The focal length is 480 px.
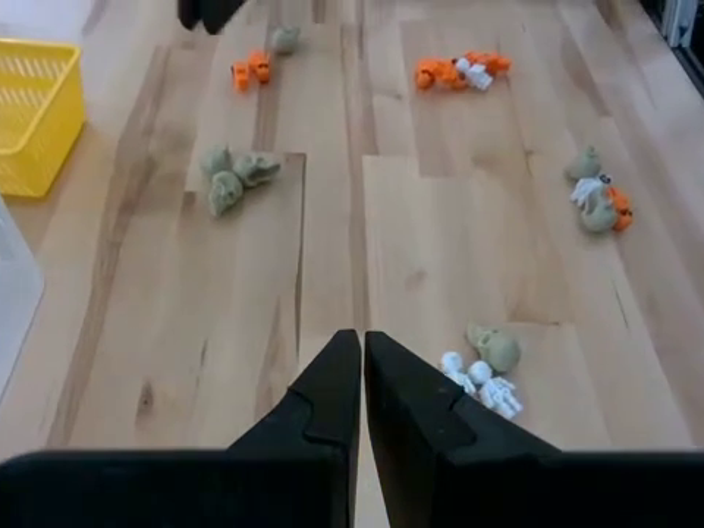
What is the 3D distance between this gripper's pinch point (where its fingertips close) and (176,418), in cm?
18.4

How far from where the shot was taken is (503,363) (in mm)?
276

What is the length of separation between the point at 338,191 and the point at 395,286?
3.48 inches

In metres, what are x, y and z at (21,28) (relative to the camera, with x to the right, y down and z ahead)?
(-0.314, -0.224, 0.428)

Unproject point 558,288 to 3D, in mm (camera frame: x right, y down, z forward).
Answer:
(136, 16, 324)

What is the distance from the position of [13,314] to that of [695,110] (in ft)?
1.833

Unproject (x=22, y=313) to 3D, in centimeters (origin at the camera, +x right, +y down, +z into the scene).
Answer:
(-19.2, 2.9, 26.2)

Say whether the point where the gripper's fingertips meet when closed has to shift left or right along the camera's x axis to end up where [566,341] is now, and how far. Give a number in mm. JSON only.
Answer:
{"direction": "right", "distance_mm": 130}

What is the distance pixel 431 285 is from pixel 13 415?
255 mm

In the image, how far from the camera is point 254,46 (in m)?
0.442

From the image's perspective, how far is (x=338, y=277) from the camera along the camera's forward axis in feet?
1.022

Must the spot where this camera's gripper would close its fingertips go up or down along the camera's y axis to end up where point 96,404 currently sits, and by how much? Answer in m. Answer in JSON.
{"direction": "down", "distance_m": 0.057}

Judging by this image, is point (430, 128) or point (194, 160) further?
point (430, 128)

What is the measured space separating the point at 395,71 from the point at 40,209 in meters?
0.317

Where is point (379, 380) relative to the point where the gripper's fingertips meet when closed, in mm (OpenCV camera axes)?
(2, 1, -23)

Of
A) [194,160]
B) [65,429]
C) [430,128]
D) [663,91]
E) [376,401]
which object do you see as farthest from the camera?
[663,91]

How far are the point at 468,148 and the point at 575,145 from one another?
9.2 cm

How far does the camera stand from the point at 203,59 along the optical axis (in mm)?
426

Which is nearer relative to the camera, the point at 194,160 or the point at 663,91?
the point at 194,160

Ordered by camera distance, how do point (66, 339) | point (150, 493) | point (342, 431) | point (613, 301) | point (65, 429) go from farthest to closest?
point (613, 301)
point (66, 339)
point (65, 429)
point (342, 431)
point (150, 493)

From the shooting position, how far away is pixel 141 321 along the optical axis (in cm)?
28.0

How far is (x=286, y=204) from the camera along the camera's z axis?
13.43 inches

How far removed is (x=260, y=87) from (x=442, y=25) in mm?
207

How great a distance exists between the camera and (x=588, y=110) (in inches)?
17.00

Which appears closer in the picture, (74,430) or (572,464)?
(572,464)

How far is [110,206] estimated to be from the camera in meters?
0.325

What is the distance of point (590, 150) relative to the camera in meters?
0.378
